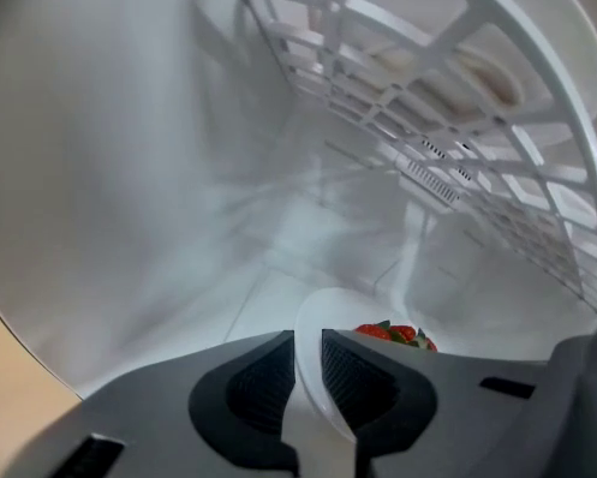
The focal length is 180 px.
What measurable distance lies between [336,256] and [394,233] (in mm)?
75

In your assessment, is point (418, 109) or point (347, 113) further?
point (347, 113)

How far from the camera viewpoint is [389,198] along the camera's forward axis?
187 mm

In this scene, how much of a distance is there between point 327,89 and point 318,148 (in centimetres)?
6.9

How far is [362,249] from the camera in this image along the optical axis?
0.212m

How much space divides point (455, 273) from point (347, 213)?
18.4cm

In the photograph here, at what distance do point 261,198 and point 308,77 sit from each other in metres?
0.127

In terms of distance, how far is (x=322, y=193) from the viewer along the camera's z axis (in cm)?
19.4

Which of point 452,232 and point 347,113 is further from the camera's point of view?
point 452,232

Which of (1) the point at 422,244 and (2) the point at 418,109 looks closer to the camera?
(2) the point at 418,109

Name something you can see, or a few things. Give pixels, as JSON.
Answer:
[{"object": "white plate", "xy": [342, 311]}, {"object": "white wire shelf", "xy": [455, 120]}]

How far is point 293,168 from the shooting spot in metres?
0.187

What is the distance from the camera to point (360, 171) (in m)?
0.180

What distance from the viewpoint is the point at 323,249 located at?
218 millimetres

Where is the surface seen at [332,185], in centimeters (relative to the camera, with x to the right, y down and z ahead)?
(3.6, -5.8, 19.0)

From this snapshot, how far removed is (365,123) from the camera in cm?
13.3

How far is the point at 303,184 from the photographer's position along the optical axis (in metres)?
0.193

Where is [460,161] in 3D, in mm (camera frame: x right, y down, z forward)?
(107, -53, 91)
